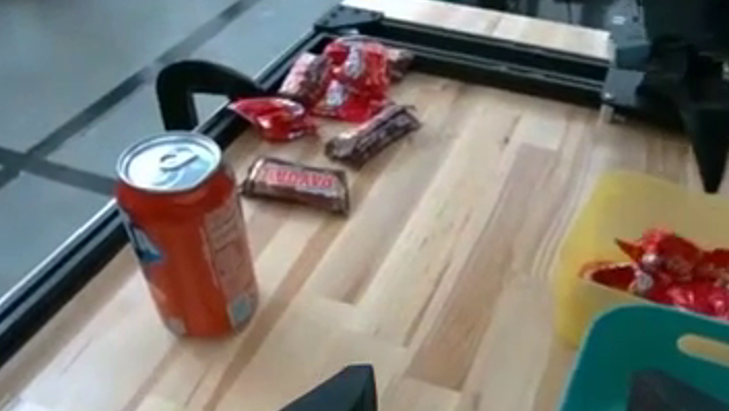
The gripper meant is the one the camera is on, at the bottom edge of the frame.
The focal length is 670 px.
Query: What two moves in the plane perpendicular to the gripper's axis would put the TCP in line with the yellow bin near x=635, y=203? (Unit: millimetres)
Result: 124 right, then 55 down
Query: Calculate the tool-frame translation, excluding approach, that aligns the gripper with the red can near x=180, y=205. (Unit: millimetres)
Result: 155 left, then 27 down
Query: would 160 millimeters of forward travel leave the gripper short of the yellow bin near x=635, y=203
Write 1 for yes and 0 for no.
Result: 1
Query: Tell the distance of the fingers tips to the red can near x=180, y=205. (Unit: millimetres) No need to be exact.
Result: 300
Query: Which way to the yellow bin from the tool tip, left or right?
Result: right
